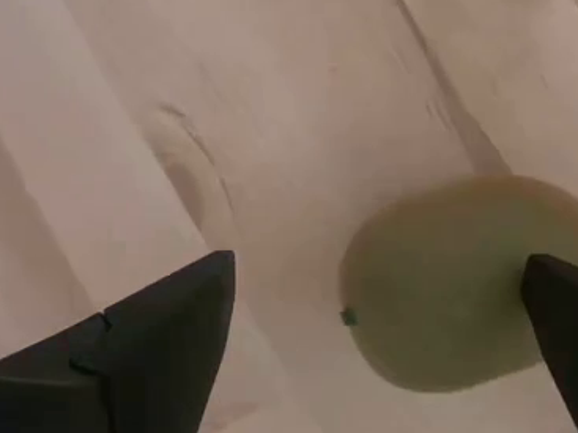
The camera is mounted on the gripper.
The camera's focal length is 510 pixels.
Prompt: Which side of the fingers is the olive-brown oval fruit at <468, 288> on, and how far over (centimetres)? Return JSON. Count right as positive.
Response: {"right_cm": 2.1}

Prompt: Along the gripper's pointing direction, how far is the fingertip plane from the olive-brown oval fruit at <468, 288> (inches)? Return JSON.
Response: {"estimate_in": 0.6}

